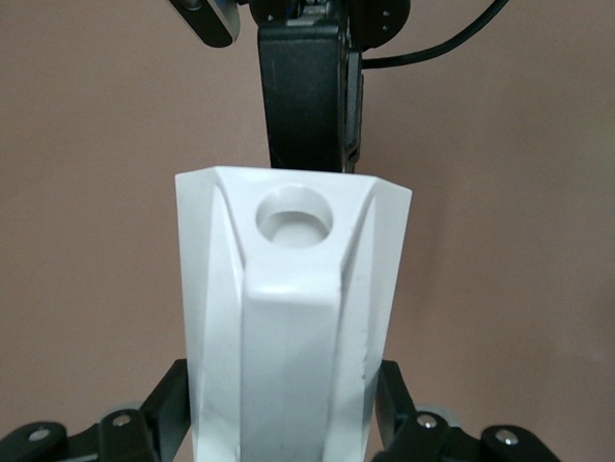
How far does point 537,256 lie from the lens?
515 mm

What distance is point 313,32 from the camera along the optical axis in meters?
0.17

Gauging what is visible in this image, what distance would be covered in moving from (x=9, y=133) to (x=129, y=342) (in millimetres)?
312

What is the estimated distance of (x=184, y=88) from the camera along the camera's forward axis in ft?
1.75

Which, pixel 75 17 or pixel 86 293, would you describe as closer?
pixel 86 293

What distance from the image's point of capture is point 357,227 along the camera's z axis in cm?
11.1

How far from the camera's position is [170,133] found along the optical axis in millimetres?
526

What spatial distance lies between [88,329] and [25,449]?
1.495 ft

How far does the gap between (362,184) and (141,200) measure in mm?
462

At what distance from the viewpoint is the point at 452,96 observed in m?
0.54

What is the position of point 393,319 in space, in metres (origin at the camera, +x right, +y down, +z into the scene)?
(0.108, 0.111, 0.503)

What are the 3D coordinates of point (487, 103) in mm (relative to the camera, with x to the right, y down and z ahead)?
(242, -171, 537)

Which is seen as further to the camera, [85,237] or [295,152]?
[85,237]

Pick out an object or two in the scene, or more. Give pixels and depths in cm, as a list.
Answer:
- cup [286, 319]: 10.6 cm

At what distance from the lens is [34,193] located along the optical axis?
514mm

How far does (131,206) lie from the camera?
51.4 centimetres

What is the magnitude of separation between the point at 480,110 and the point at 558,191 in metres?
0.15
